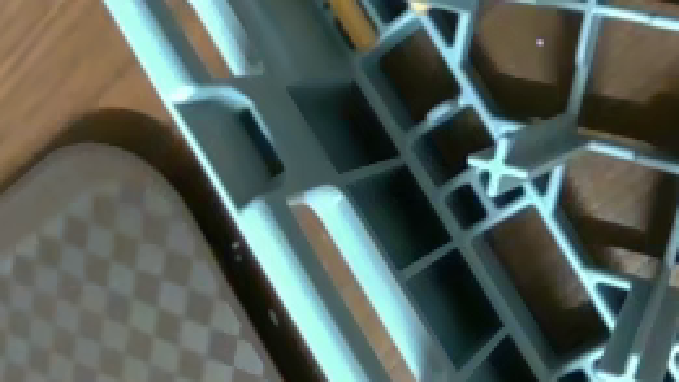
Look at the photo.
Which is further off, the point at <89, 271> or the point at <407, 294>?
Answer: The point at <89, 271> is deeper.
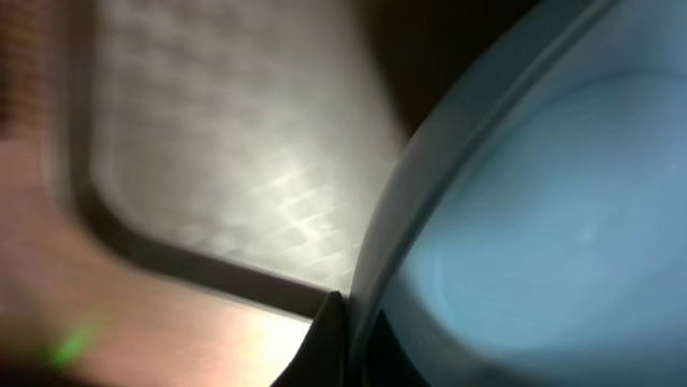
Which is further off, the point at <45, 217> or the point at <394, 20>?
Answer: The point at <45, 217> is deeper.
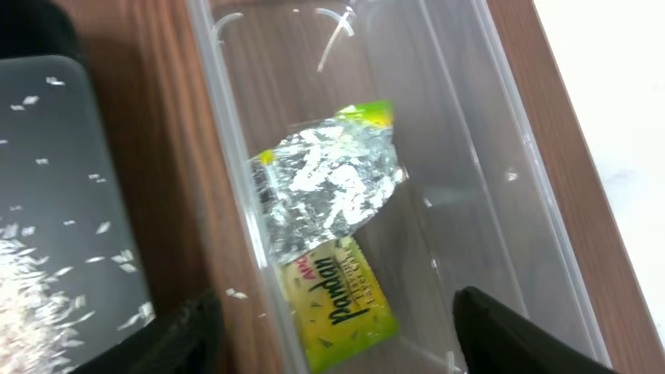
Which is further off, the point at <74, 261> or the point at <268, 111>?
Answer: The point at <268, 111> is deeper.
